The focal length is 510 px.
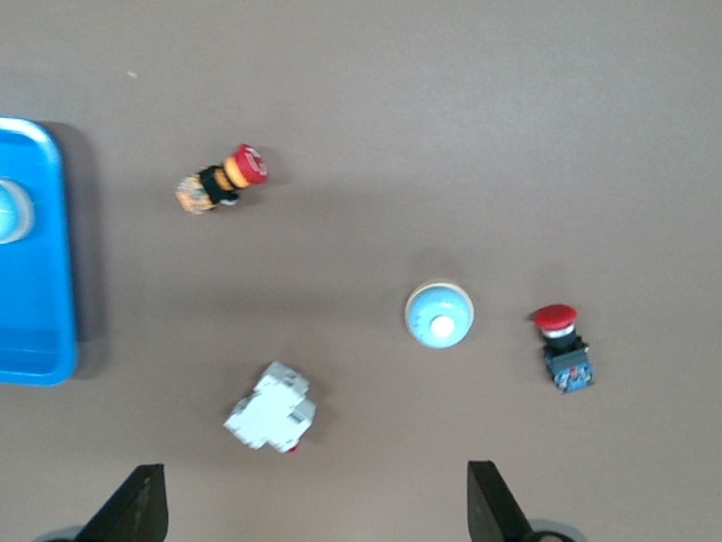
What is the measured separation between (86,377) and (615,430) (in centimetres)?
56.1

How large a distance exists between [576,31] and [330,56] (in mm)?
211

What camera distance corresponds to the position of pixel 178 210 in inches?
19.49

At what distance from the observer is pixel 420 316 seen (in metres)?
0.480

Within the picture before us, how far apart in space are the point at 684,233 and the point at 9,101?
2.109 feet

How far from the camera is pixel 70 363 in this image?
503mm

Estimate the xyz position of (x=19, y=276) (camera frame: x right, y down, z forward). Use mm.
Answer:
(-352, 5, 516)

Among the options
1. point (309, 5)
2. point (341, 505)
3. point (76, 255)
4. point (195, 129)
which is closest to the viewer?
point (309, 5)

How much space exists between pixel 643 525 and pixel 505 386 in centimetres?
22.6

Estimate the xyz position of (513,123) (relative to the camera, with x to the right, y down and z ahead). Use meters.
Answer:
(0.135, -0.131, 0.462)

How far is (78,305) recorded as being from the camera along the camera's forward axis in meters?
0.524

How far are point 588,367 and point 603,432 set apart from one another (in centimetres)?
9.4

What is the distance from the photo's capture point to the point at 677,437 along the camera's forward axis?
1.714ft

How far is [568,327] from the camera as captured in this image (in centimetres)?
47.1

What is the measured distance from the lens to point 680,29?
43.7cm

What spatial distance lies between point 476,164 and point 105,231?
0.365 metres

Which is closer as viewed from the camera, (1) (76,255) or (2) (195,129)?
(2) (195,129)

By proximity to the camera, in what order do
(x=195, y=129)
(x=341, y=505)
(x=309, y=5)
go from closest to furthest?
(x=309, y=5)
(x=195, y=129)
(x=341, y=505)

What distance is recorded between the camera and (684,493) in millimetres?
537

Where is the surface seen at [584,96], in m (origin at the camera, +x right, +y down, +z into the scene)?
(0.195, -0.152, 0.453)

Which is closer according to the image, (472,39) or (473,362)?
(472,39)

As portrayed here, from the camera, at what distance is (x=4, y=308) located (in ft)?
1.722

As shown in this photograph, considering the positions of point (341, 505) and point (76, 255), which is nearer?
point (76, 255)
